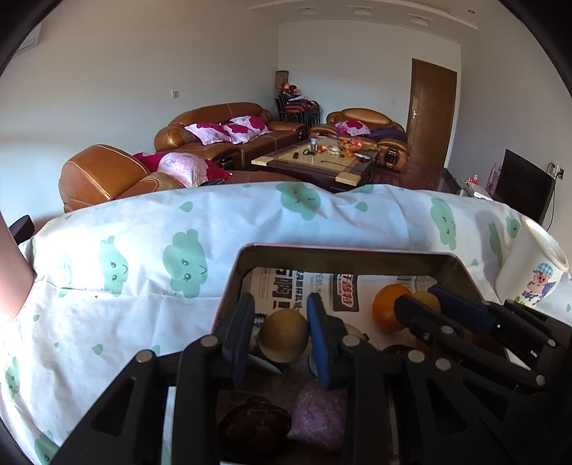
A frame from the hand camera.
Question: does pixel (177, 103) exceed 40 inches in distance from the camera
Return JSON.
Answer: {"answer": true}

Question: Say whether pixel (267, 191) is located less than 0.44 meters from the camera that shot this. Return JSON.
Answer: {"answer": true}

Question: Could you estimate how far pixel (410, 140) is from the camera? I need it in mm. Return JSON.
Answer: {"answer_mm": 3191}

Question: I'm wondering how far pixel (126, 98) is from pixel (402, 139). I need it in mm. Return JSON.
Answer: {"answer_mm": 3715}

